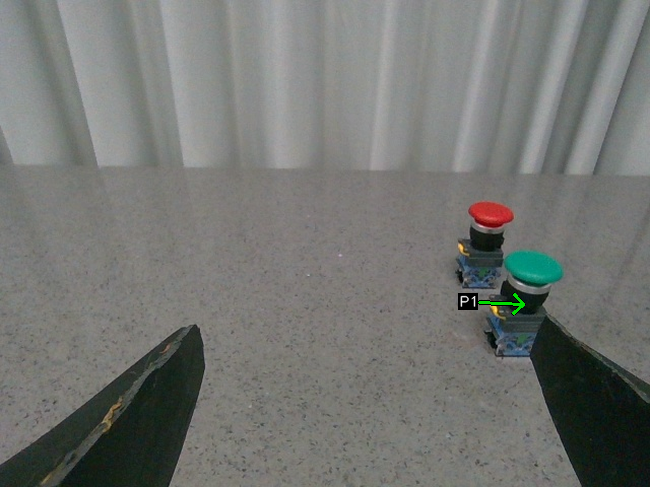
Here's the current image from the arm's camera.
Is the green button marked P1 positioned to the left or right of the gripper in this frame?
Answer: right
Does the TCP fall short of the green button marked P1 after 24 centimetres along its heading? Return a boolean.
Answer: false
